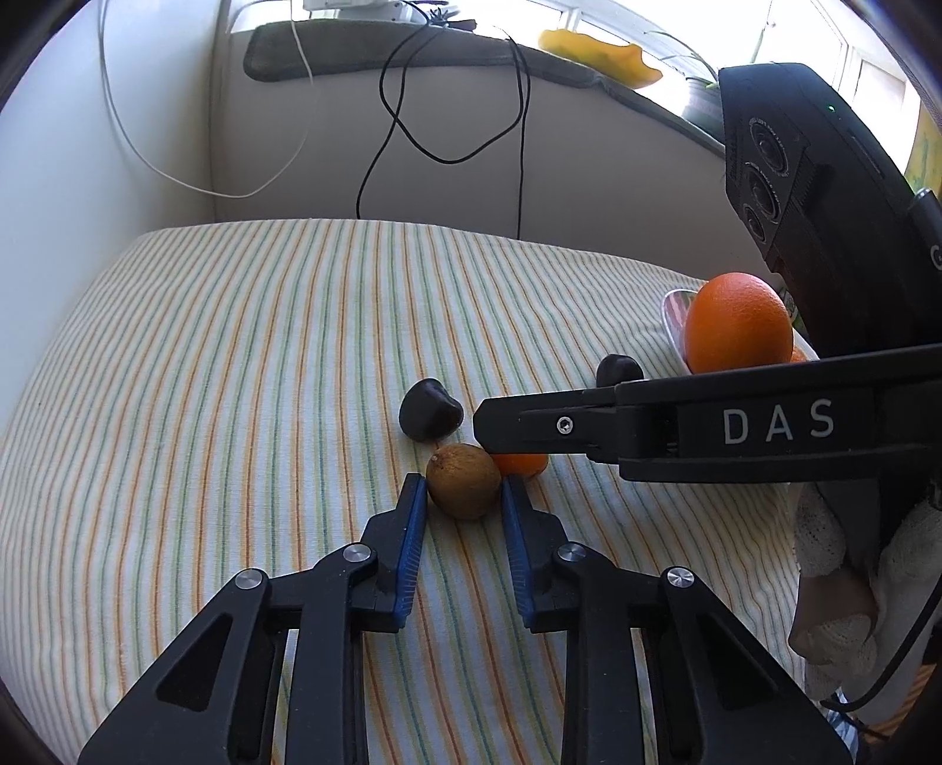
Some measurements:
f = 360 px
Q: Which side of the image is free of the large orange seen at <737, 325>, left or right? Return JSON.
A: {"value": "left"}
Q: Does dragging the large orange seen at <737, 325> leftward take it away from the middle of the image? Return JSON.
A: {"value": "no"}
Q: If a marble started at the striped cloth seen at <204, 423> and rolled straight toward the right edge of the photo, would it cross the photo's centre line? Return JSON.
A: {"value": "yes"}
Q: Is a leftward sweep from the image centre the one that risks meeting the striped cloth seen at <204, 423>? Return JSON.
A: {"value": "yes"}
